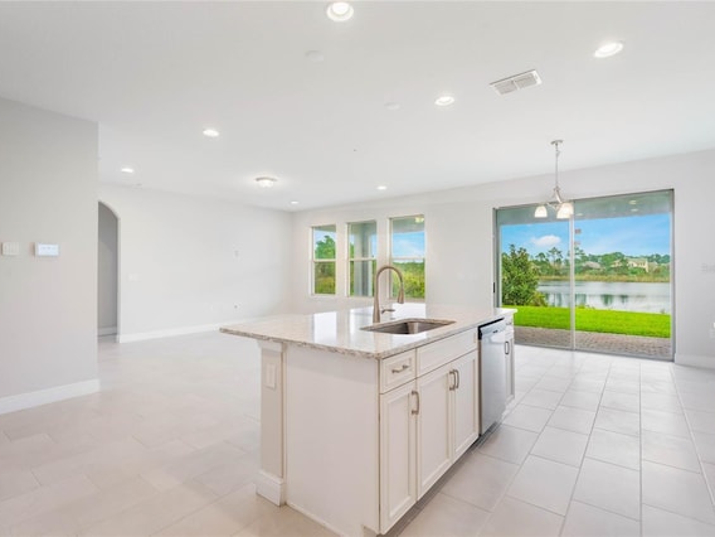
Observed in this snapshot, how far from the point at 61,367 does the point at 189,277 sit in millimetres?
3908

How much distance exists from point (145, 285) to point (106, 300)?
1.14 meters

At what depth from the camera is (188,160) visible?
4.85 m

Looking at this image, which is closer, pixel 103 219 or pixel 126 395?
pixel 126 395

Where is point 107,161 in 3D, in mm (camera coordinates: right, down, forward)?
(-3386, -1440, 4842)

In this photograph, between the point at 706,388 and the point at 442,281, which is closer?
the point at 706,388

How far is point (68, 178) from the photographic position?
340 centimetres

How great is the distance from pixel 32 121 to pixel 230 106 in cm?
178

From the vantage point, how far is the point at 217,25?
85.4 inches

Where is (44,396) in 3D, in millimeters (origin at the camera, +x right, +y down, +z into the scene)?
(-2868, 1169, 3257)

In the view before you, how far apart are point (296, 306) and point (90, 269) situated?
5.96 meters

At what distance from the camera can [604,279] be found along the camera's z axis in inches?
222

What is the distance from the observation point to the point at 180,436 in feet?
8.83

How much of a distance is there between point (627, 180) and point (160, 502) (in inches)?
249

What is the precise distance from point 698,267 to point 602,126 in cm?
246

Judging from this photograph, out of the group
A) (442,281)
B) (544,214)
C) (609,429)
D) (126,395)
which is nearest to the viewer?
(609,429)

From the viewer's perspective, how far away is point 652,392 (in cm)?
381

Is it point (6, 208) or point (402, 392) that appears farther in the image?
point (6, 208)

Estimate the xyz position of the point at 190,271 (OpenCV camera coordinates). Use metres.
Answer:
(-3.33, 0.06, 7.20)

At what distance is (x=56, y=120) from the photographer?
3.32m

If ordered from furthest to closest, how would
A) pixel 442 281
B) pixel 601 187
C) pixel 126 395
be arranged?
pixel 442 281
pixel 601 187
pixel 126 395

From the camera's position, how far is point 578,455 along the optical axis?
250 centimetres

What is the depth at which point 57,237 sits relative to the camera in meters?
3.33
